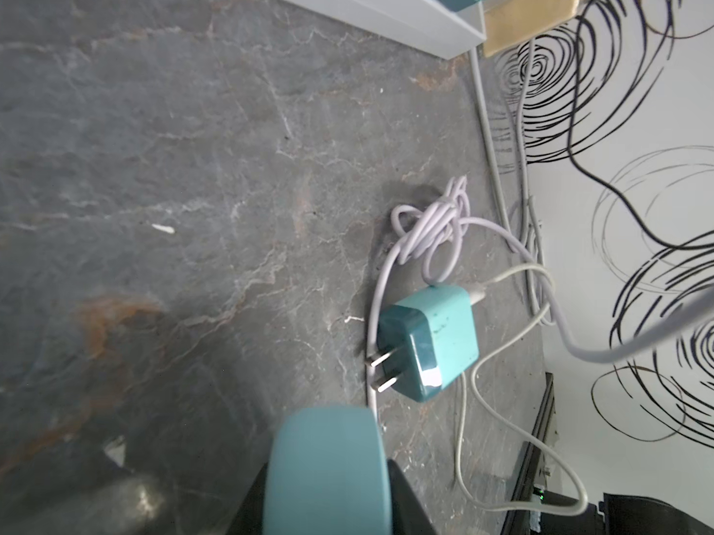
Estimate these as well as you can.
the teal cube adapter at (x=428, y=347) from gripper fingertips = 8cm
